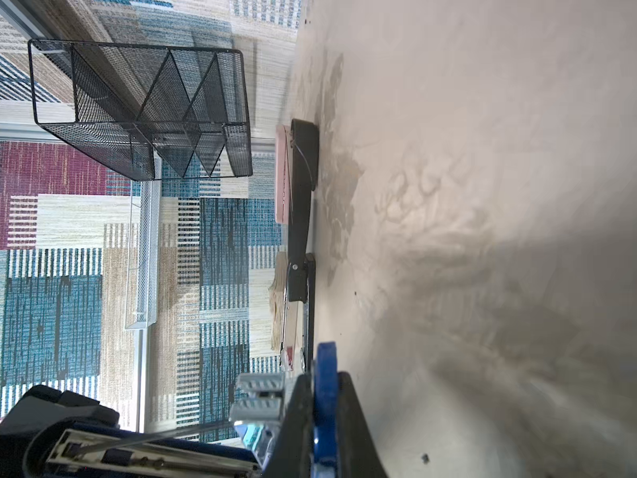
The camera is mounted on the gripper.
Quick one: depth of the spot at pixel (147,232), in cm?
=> Approximately 76.7cm.
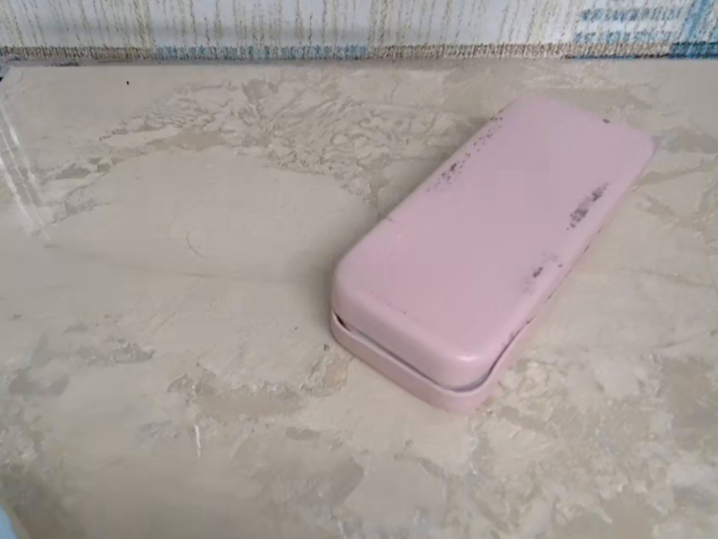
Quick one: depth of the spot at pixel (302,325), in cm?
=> Approximately 24.1cm.
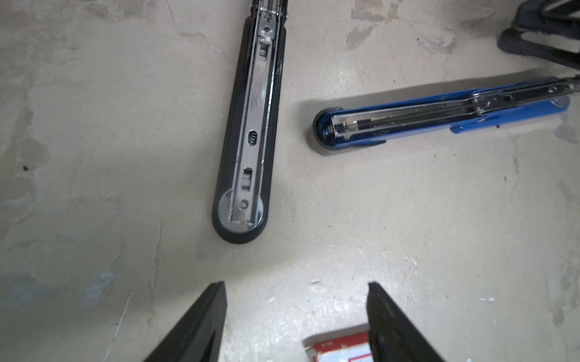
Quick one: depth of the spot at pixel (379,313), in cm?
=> Approximately 7.7cm.
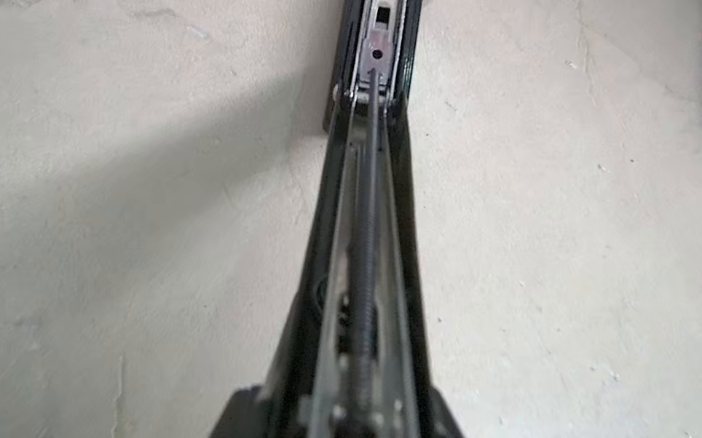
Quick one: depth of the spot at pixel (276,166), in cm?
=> Approximately 19.3cm.
